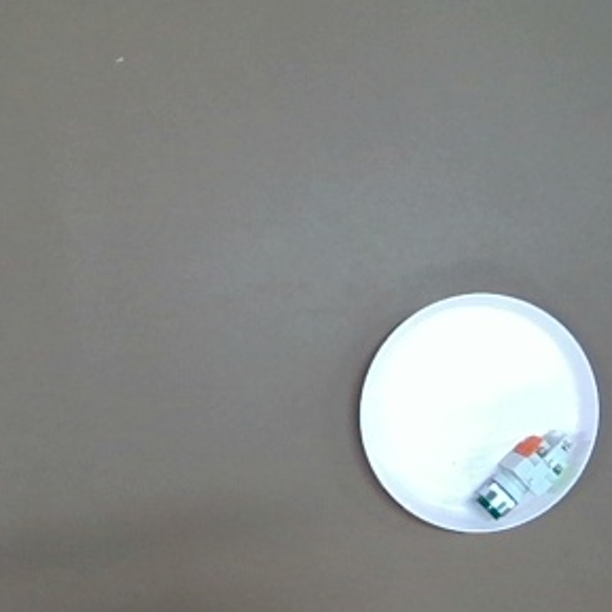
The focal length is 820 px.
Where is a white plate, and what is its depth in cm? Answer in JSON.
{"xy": [481, 373], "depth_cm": 64.3}
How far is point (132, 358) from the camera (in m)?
0.646
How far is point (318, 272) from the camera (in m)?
0.640
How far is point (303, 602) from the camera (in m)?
0.663
